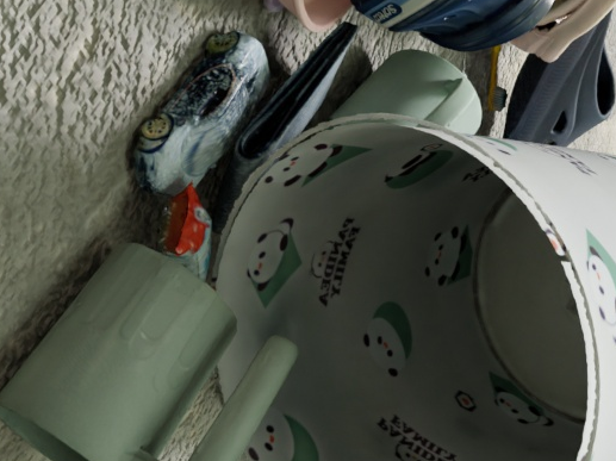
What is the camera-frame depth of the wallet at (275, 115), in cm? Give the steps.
Edge pixels: (357, 29), (211, 209)
Actual size across the line of sight ≈ 13.7 cm
Size in pixels = √((357 − 211)² + (209 − 29)²) = 232 px
Focal length ≈ 1090 px
Depth = focal length × actual size ÷ size in pixels = 1090 × 13.7 ÷ 232 = 64.4 cm
